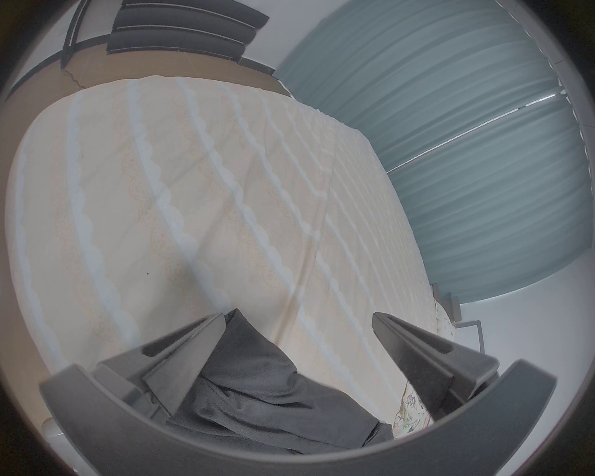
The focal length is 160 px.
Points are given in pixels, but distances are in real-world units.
<question>From the spot at pixel (293,208), how far is the spot at pixel (273,190)?</question>
<answer>Around 39 mm</answer>
<question>Estimate how far from the lens the spot at pixel (273,190) is.</question>
<answer>Around 217 mm</answer>
<question>Any idea how far the spot at pixel (381,368) is from the spot at pixel (362,315)?</question>
<answer>Around 164 mm</answer>
<question>How far does the spot at pixel (167,327) sit from the spot at pixel (327,194)?</question>
<answer>Around 299 mm</answer>
<question>Which is nearest the camera out of the spot at pixel (362,315) and the spot at pixel (191,144)?</question>
<answer>The spot at pixel (191,144)</answer>
<question>nearer the camera? the spot at pixel (327,194) or the spot at pixel (167,327)</question>
<answer>The spot at pixel (167,327)</answer>
<question>So is the spot at pixel (293,208) further from the camera than 600 mm, would you say? (yes/no)</question>
<answer>No</answer>
